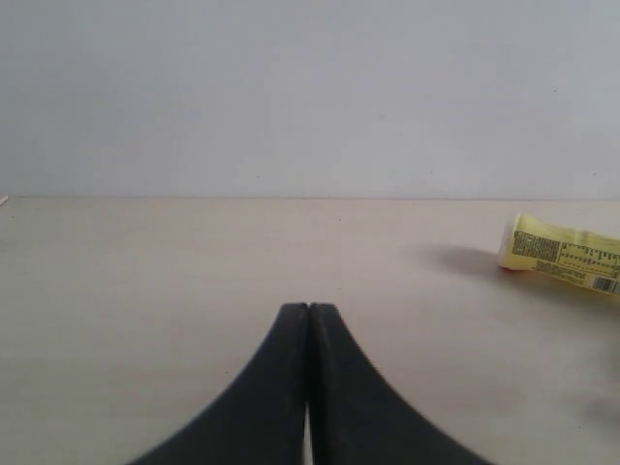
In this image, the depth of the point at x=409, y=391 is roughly 15 inches.
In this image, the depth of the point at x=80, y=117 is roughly 26 inches.
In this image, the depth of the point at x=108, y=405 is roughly 14 inches.
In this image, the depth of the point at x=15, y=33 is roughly 23 inches.
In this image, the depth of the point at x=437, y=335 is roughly 17 inches.
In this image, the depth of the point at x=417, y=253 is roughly 23 inches.
